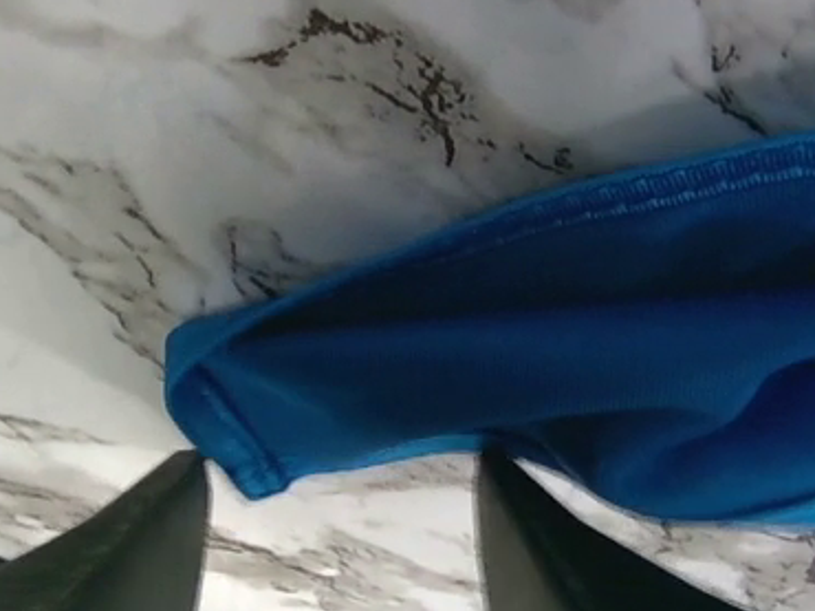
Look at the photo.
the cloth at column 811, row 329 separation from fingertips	80 mm
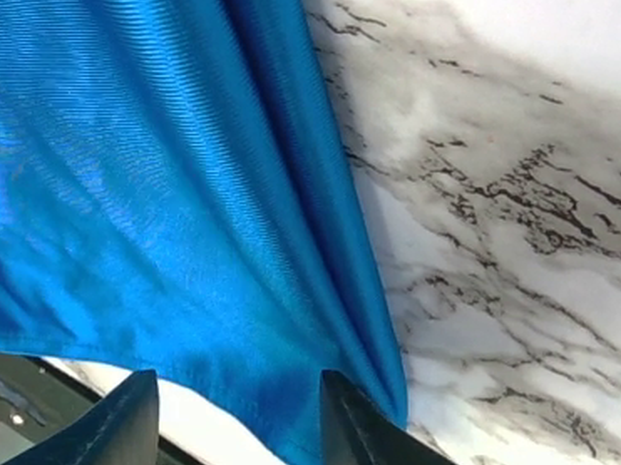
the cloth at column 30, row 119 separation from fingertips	76 mm
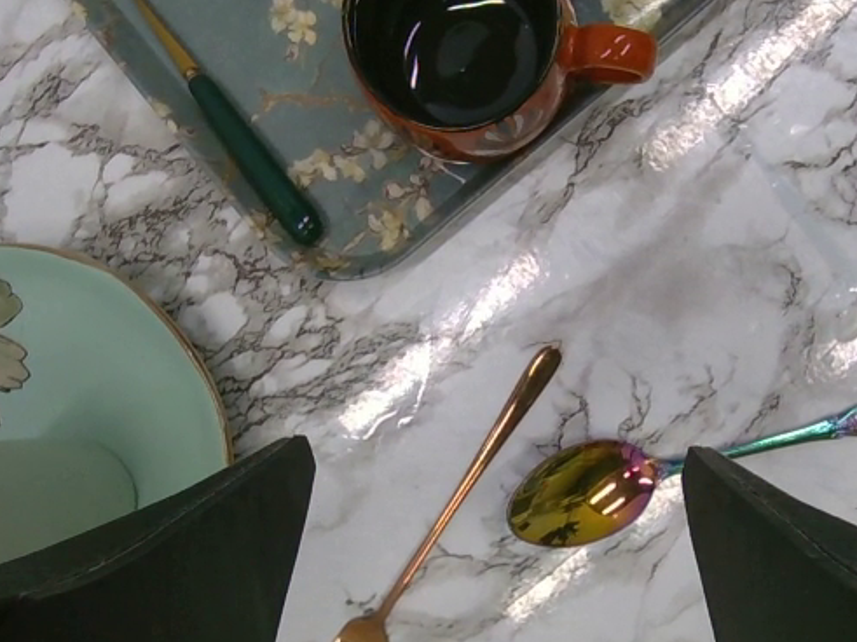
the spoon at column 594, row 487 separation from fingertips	135 mm
